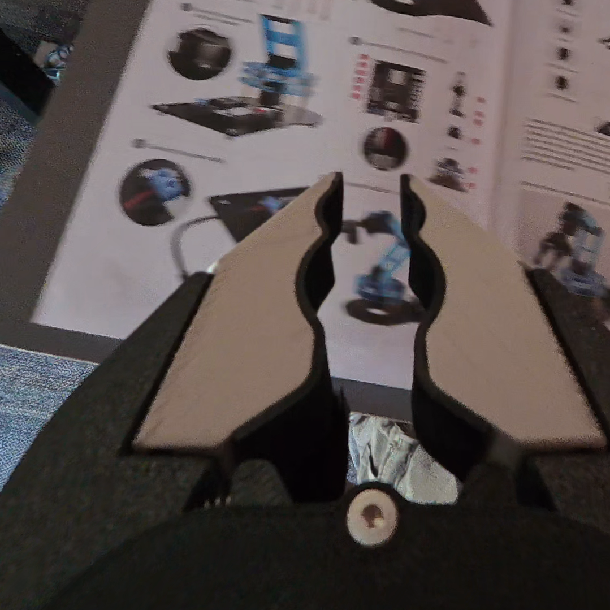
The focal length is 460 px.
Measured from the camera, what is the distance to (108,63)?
9.44 inches

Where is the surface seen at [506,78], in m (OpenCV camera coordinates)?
(0.123, -0.139, 0.241)

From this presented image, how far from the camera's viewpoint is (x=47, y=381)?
1.298m

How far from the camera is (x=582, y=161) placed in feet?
0.778

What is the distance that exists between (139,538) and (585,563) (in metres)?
0.048

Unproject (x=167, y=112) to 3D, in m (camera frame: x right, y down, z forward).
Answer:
(-0.070, -0.103, 0.237)

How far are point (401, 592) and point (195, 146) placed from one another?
225mm

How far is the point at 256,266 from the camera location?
0.322ft

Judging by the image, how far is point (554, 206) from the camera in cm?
23.5

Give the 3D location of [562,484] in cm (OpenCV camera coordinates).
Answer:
(3.4, 2.2, 5.9)

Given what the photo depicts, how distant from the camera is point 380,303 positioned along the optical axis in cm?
22.3

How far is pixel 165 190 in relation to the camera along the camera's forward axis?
23.3 centimetres

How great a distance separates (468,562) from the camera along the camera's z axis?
0.169 ft

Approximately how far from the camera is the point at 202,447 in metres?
0.071
